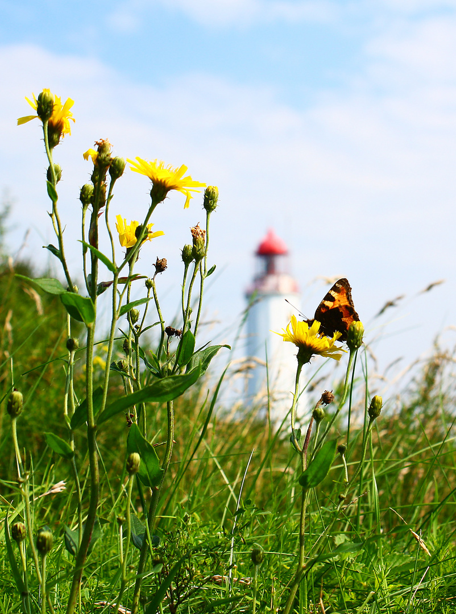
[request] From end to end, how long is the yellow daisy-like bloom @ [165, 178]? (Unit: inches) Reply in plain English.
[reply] Based on the photo, the length of the yellow daisy-like bloom @ [165, 178] is estimated at 1.3 in.
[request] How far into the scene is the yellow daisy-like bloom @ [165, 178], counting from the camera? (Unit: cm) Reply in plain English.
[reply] The yellow daisy-like bloom @ [165, 178] is at a depth of 34.6 cm.
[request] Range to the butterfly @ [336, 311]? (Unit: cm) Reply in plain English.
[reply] The depth of the butterfly @ [336, 311] is 44.0 cm.
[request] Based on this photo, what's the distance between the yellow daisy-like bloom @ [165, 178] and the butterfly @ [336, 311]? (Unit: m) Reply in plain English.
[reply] Taking depth into account, the yellow daisy-like bloom @ [165, 178] and the butterfly @ [336, 311] are 0.136 m apart.
